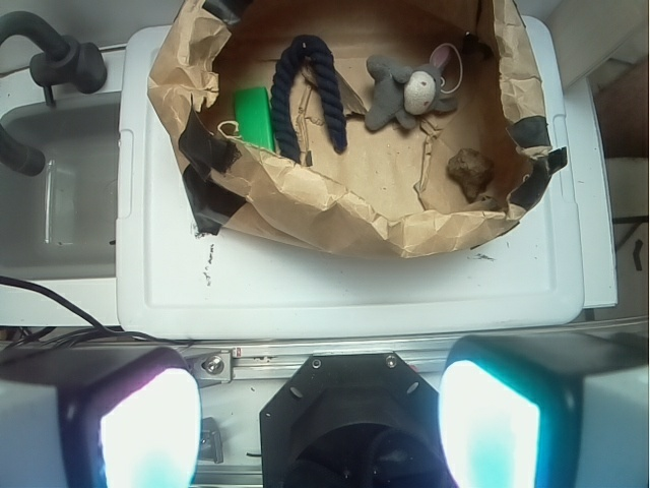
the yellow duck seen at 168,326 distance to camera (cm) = not in view
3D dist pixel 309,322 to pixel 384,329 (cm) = 6.5
